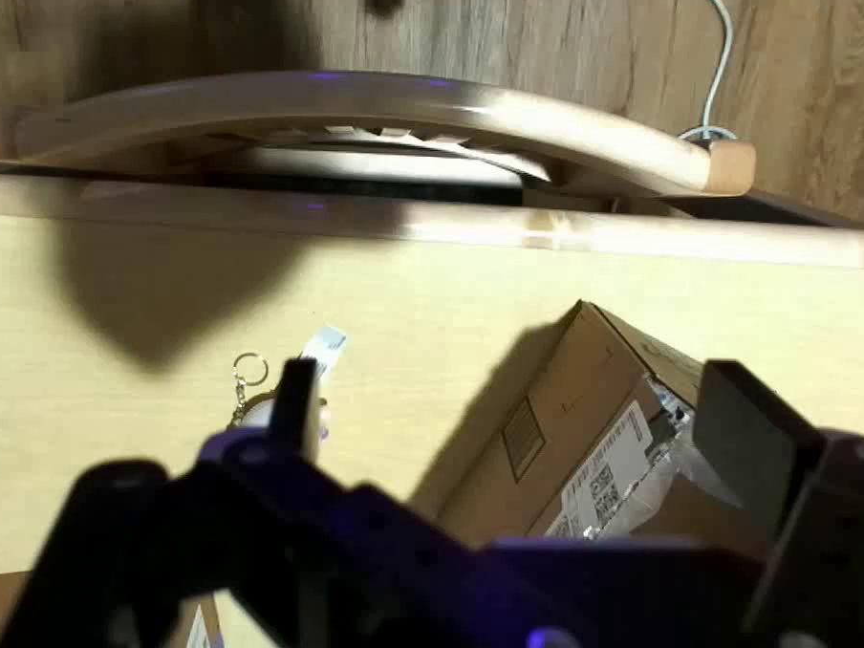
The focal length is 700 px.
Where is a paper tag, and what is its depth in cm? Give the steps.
Location: (613, 469)
Edge pixels: (569, 524), (647, 425)
Size in pixels = sqrt((647 - 569)**2 + (524 - 425)**2) = 126 px
Actual size ~ 7.1 cm
Depth = focal length * actual size / size in pixels = 700 * 7.1 / 126 = 39.4 cm
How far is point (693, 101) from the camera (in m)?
1.292
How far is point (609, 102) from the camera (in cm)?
129.2
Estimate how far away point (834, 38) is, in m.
1.256
